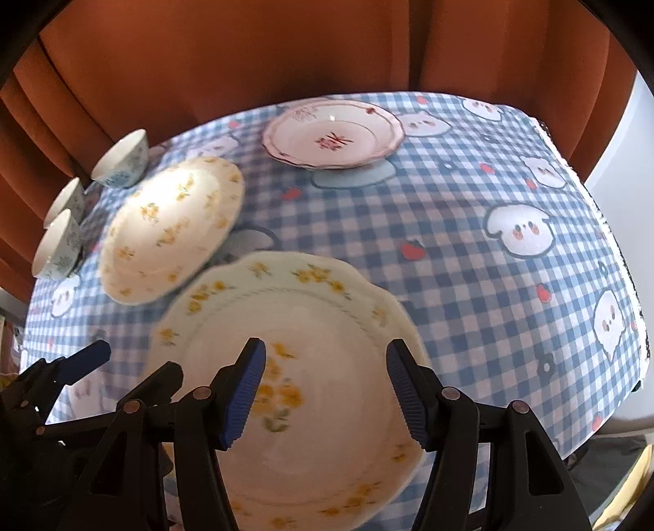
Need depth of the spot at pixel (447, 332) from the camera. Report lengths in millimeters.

Approx. 185 millimeters

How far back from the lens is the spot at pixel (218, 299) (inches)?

Approx. 7.4 inches

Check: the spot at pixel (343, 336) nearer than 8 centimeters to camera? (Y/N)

N

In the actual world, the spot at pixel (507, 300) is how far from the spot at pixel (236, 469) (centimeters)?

Approx. 27.2 centimeters

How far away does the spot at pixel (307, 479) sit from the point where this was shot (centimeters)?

Approx. 13.8 centimeters

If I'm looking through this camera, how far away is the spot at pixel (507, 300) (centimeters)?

Approx. 19.0 centimeters

